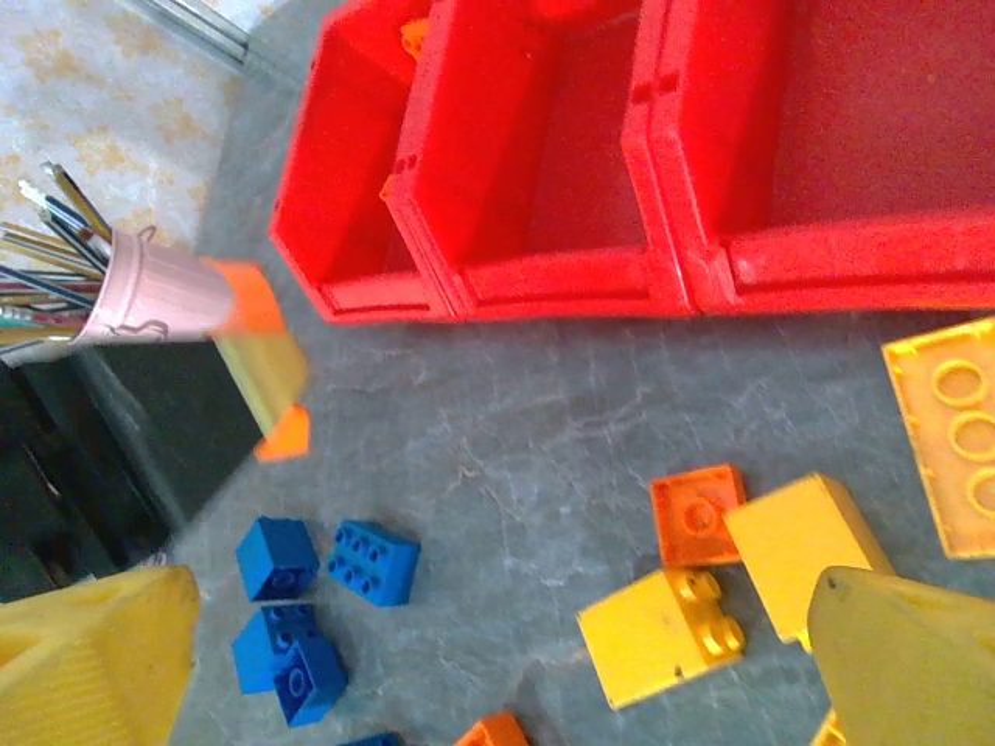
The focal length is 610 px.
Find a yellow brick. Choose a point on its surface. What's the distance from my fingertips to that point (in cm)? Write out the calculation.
Where the fingertips would meet: at (506, 596), depth: about 9.3 cm
Yellow brick: at (658, 633), depth: about 19.5 cm
Forward = object depth - fingertip depth = 19.5 - 9.3 = 10.2 cm
Right of the fingertips: about 4.9 cm
Down from the fingertips: about 5.0 cm
Straight-line distance = sqrt(forward^2 + right^2 + down^2) = sqrt(10.2^2 + 4.9^2 + 5.0^2) = 12.4 cm
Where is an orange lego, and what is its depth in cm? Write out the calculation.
Pixel: (692, 501)
Edges: (694, 472), (709, 564)
Apparent span = sqrt((709 - 694)^2 + (564 - 472)^2) = 93 px
Actual span: about 3.2 cm
Depth = focal length * actual span / apparent span = 610 * 3.2 / 93 = 21.0 cm
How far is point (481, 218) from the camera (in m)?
0.288
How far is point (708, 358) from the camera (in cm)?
23.9
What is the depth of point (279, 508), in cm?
41.7
